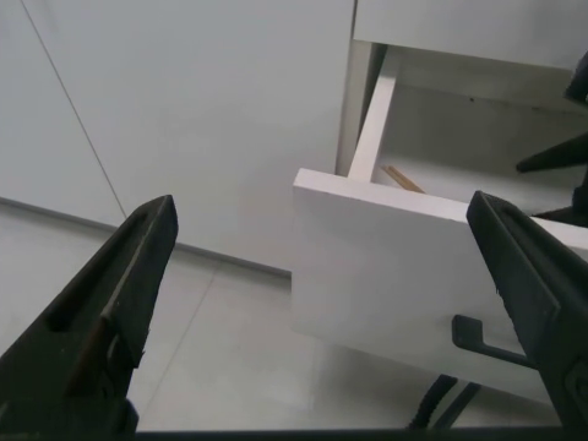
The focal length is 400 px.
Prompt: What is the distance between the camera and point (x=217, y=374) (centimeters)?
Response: 72.2 centimeters

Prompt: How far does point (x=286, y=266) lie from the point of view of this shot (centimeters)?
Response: 71.3 centimeters

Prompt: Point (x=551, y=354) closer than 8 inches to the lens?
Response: yes

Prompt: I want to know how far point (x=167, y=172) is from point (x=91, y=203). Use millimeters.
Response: 228 millimeters

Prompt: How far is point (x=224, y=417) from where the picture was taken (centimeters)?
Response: 67.9 centimeters

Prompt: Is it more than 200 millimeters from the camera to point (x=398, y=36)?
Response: yes

